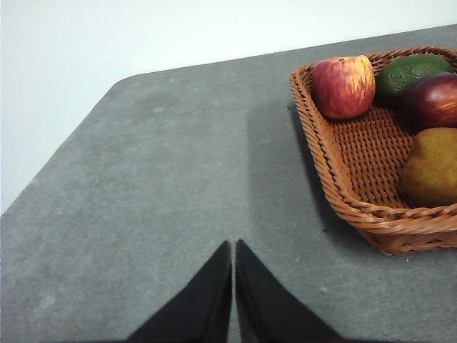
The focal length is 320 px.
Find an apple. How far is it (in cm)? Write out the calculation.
Position in the image: (343, 87)
Edges: (340, 57), (345, 118)
Size in the image = √((345 - 340)² + (118 - 57)²) = 61 px
Real size ≈ 6.7 cm
Depth = focal length × real size / size in the image = 320 × 6.7 / 61 = 35.1 cm
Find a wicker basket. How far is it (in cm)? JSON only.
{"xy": [359, 153], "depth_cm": 33.3}
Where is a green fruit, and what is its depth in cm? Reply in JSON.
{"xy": [403, 71], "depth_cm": 36.5}
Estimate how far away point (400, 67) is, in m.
0.37
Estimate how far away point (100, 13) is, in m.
0.66
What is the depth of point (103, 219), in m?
0.33
